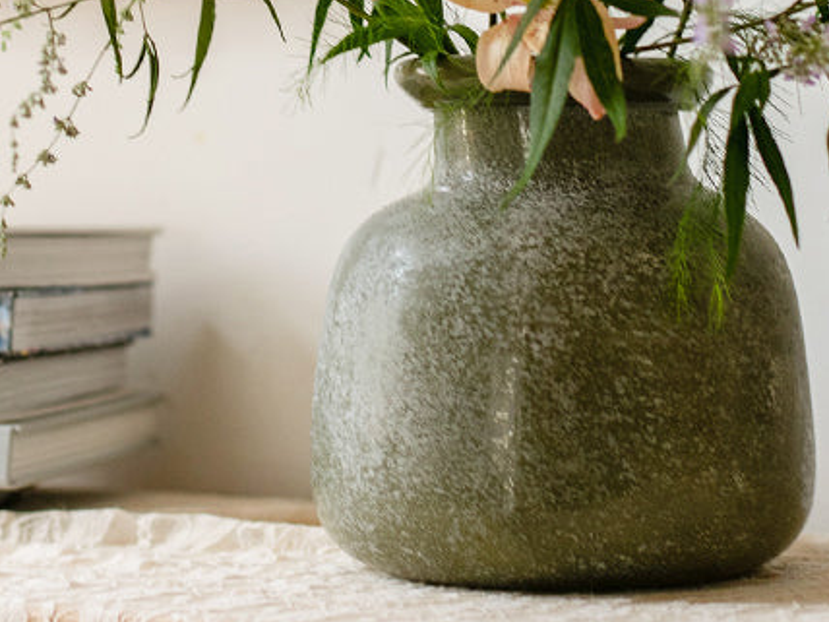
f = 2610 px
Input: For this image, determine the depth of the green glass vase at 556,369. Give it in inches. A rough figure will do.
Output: 42 in.
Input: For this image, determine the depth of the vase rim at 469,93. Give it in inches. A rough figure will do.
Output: 44 in.
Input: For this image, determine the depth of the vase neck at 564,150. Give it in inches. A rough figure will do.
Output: 44 in.
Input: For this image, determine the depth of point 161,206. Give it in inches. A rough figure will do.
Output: 57 in.
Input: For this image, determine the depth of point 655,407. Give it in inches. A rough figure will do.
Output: 42 in.
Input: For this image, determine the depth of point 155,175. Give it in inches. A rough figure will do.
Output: 57 in.
